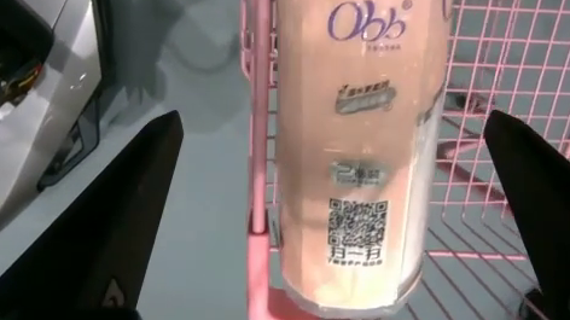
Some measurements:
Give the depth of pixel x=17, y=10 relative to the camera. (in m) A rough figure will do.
Roughly 0.62 m.
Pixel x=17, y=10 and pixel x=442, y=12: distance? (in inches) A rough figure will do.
Roughly 27 in.
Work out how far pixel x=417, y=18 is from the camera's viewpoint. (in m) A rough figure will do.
Roughly 0.15 m.
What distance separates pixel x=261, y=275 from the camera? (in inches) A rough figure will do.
Roughly 9 in.
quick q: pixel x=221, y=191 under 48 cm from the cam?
No.
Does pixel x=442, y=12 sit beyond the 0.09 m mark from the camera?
Yes.
